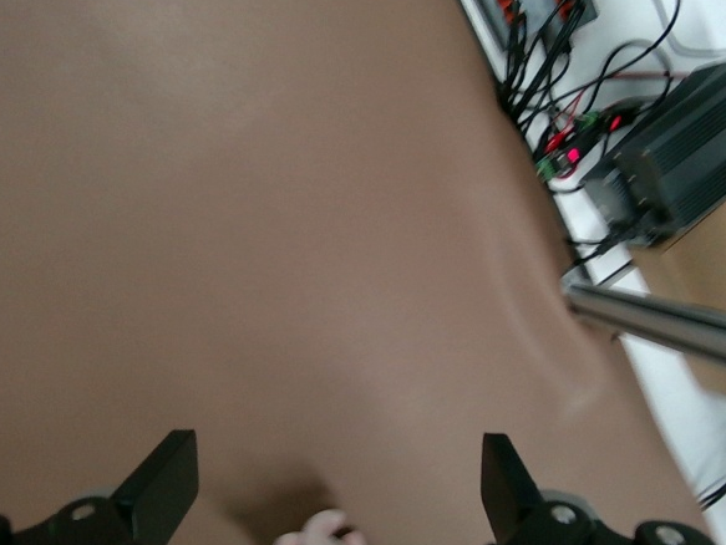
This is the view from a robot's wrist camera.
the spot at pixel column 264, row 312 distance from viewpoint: 21.4 inches.
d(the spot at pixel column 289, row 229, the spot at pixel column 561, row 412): 18.9 inches.
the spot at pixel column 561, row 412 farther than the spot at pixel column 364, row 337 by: 5.0 inches.
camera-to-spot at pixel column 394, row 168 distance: 21.9 inches.
